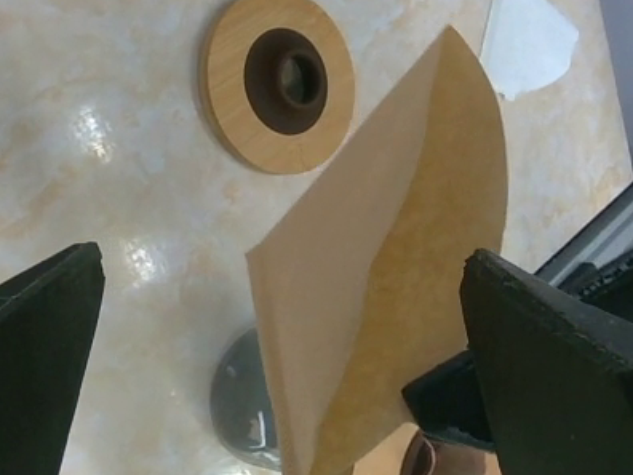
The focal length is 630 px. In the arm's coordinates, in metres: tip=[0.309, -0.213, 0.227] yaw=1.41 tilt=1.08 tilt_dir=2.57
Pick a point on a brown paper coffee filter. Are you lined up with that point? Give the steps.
Brown paper coffee filter: pixel (355, 275)
Where the gripper would land, going straight down: (34, 245)
Offset right in the picture ≈ 0.019 m
Offset up in the picture ≈ -0.003 m
Picture right, in the arm's axes = (cos(yaw), sin(yaw)) = (cos(1.41), sin(1.41)) = (0.160, 0.987)
Picture up, in the arm's axes = (-sin(yaw), cos(yaw)) = (-0.987, 0.160)
Move = offset right * picture right + offset up * picture up = 0.019 * (0.160, 0.987) + (-0.003) * (-0.987, 0.160) = (0.006, 0.018) m
Target = tip + move = (0.309, -0.213) + (0.006, 0.018) = (0.315, -0.195) m
Length of the move = sqrt(0.006^2 + 0.018^2) = 0.019 m
Lined up (within 0.02 m)? 0.019 < 0.02, so yes
